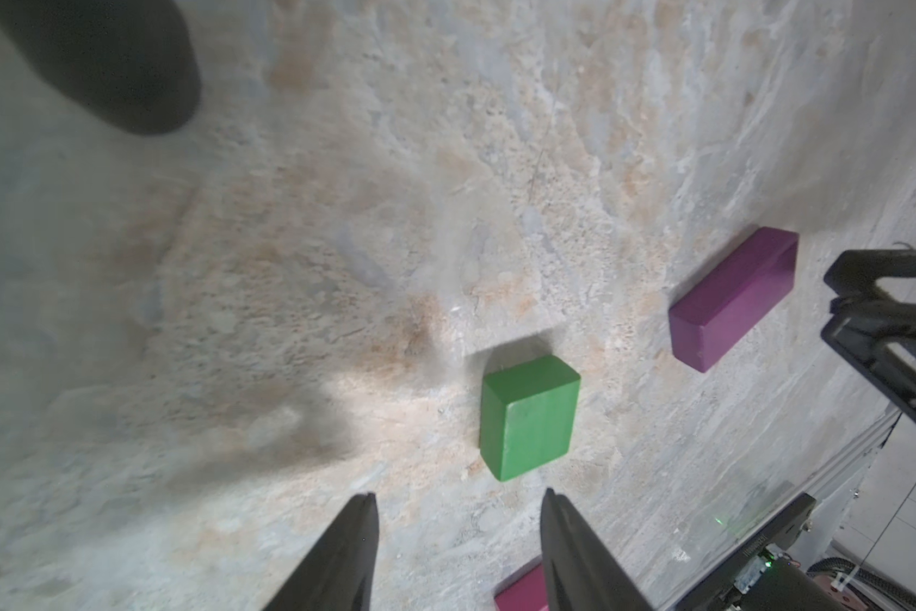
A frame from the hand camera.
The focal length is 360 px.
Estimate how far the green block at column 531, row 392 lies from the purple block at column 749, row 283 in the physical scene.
About 10.4 cm apart.

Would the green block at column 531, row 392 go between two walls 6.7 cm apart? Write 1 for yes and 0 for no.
1

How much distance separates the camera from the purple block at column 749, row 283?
Estimated at 14.3 cm.

